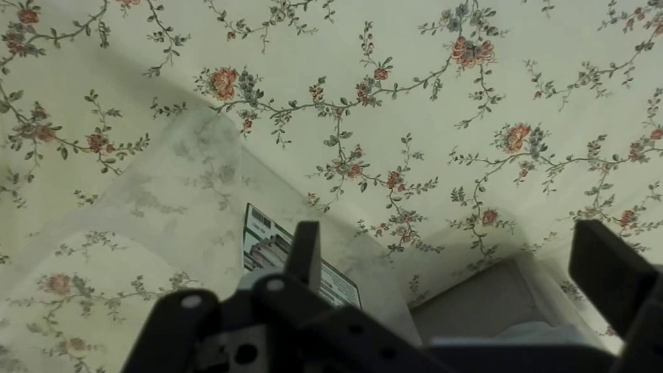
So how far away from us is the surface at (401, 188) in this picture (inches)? 22.3 in
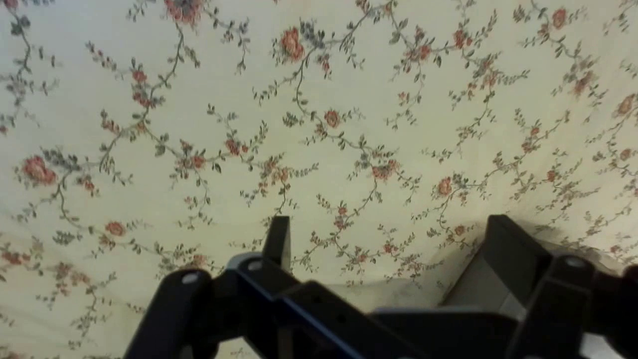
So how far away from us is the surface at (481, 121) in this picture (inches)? 21.7 in
